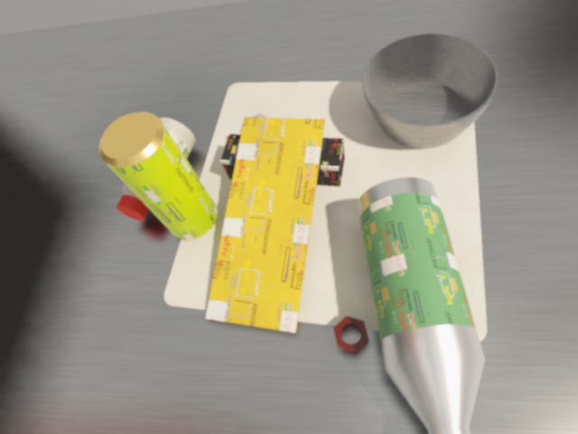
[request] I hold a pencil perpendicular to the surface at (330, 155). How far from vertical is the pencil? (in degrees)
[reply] 0 deg
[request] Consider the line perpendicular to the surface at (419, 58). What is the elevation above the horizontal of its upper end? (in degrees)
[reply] 17 deg
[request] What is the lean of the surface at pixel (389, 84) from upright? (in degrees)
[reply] 22 deg
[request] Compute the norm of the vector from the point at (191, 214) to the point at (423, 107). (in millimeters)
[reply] 271 mm
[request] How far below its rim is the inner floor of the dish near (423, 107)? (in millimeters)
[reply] 50 mm
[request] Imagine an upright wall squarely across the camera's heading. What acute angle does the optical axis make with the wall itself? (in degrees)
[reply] 30 deg
